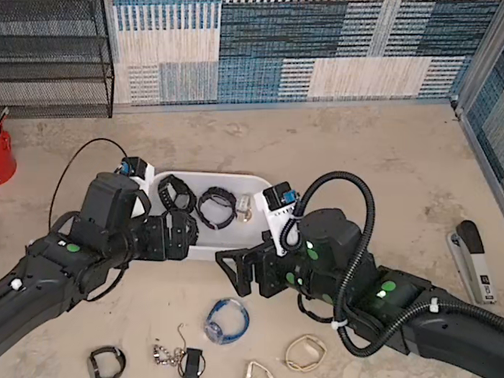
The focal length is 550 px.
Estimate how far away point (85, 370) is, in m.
0.868
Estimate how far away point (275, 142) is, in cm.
117.2
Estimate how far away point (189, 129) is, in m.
1.204
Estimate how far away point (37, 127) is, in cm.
120.5
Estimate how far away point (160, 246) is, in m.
0.763
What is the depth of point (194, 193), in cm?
104.5
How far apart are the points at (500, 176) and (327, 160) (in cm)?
36.7
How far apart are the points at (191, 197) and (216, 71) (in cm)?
32.5
